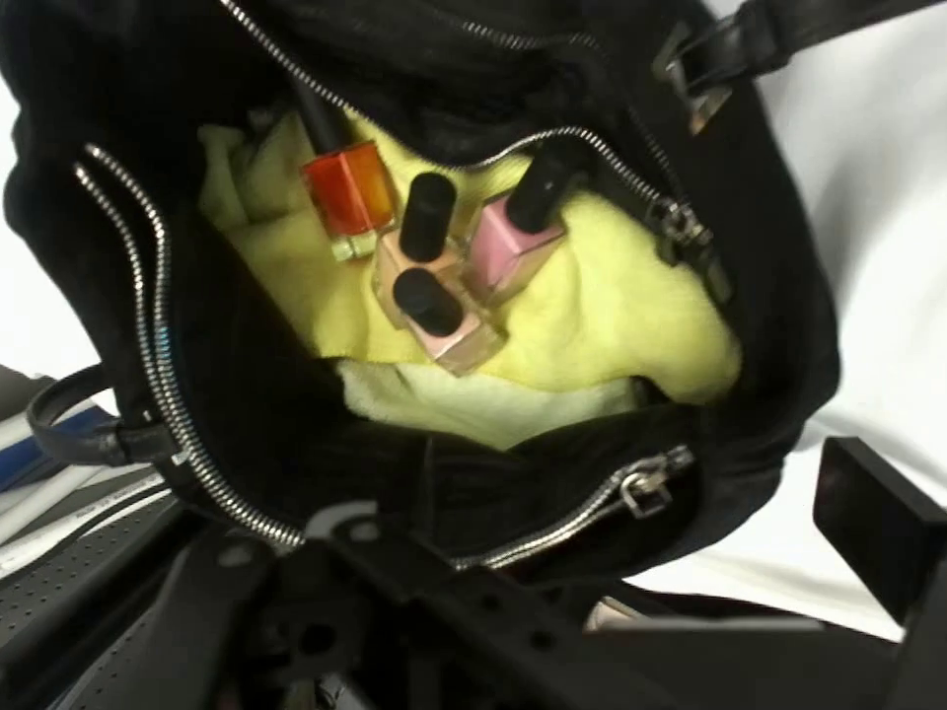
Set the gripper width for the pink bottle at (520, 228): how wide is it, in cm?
3.0 centimeters.
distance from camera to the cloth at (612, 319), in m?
0.300 meters.
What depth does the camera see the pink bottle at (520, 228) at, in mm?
268 millimeters.
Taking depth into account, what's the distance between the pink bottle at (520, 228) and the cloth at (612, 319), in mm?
60 millimeters.
